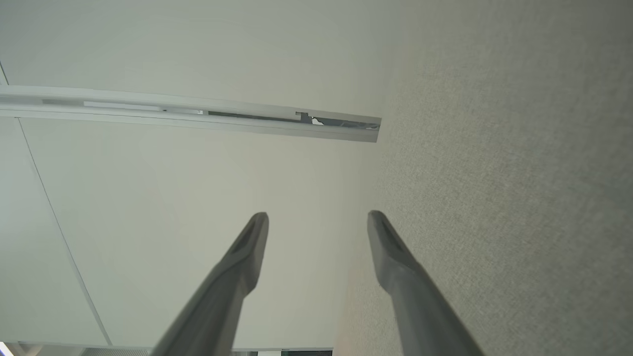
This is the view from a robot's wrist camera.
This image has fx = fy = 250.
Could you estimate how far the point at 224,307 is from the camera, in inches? 2.5
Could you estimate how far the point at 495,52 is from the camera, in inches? 6.8
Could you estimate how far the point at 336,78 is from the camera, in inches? 25.6
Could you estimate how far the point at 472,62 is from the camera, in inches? 7.7
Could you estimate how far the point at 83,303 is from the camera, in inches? 31.5
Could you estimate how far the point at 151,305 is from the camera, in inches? 32.2
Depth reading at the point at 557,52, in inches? 5.1
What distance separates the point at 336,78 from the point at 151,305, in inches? 37.6
